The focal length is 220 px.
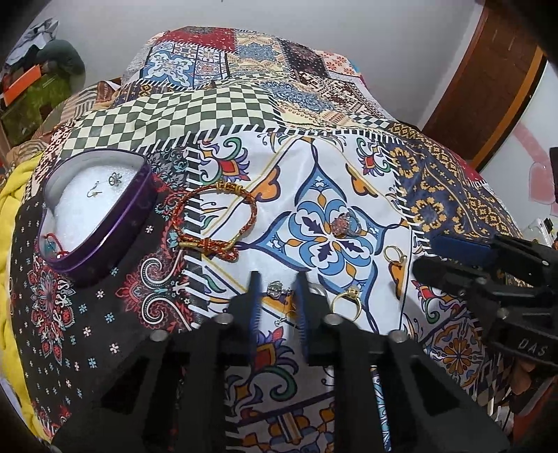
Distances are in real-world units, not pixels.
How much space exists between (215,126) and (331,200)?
0.117 m

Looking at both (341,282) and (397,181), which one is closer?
(341,282)

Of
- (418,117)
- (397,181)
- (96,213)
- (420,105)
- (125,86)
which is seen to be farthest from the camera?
(418,117)

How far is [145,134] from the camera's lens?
0.161 m

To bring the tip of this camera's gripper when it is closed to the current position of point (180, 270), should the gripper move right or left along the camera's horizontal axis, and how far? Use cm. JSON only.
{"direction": "left", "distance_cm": 5.7}

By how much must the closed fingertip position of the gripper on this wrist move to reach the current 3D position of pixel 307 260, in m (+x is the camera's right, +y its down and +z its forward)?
(0.019, -0.011, 0.009)

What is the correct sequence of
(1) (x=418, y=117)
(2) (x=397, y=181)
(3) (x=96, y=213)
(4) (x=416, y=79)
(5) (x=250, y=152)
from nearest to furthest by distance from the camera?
(3) (x=96, y=213) → (5) (x=250, y=152) → (2) (x=397, y=181) → (4) (x=416, y=79) → (1) (x=418, y=117)

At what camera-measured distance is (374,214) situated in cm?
18.1

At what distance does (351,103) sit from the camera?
0.483m

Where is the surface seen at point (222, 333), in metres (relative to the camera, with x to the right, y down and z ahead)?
(-0.021, 0.041, 0.071)

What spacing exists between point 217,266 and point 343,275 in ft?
0.267

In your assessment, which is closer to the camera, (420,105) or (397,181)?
(397,181)

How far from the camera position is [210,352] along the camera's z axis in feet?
0.194

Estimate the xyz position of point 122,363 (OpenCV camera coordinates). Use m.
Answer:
(-0.053, 0.047, 0.046)

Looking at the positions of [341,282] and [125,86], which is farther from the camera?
[125,86]

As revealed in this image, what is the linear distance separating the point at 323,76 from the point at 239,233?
0.614 metres

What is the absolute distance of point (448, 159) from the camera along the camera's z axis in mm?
204

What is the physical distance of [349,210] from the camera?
0.174m

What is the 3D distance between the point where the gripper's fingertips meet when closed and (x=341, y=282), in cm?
4.1

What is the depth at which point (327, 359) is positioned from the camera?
0.065 m

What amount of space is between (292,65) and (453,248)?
0.591m

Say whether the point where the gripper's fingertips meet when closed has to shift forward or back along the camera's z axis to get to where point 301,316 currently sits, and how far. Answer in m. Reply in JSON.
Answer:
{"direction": "back", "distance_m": 0.043}

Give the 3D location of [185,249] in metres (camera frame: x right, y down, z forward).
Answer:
(-0.057, 0.015, 0.121)

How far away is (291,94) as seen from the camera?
0.817ft

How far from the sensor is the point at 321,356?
65 mm

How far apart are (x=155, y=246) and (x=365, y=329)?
14.2 cm

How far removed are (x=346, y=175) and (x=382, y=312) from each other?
0.385 ft
